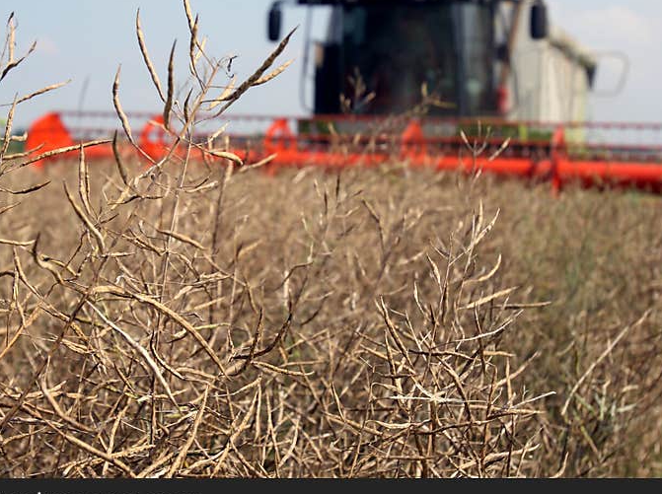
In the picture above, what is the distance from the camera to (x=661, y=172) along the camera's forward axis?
30.9ft

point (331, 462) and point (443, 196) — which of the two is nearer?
point (331, 462)

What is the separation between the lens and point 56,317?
1.52 meters

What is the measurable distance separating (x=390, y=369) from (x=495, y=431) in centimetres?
80

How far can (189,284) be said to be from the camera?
163cm

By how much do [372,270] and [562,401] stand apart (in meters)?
0.87

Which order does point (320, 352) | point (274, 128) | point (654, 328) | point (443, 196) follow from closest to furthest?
1. point (320, 352)
2. point (654, 328)
3. point (443, 196)
4. point (274, 128)

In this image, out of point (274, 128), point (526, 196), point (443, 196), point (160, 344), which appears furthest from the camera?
point (274, 128)

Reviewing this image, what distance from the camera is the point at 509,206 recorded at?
20.1ft

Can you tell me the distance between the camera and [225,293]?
2.83m

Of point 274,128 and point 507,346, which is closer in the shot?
point 507,346

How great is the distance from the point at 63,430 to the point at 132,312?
24cm

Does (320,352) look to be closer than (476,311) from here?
No

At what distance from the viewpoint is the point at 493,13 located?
36.0 ft

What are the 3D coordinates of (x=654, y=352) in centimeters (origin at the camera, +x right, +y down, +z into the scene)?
(96, 31, 299)

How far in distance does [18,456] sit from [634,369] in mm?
1960

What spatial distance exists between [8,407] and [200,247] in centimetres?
52

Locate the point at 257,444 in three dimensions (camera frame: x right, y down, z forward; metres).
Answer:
(-0.14, 0.38, 1.91)

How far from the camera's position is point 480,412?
2.18m

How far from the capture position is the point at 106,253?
4.74 ft

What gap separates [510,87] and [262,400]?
29.9 feet

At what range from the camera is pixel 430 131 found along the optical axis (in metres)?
10.9

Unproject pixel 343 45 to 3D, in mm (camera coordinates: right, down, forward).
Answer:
(146, -2293, 11342)
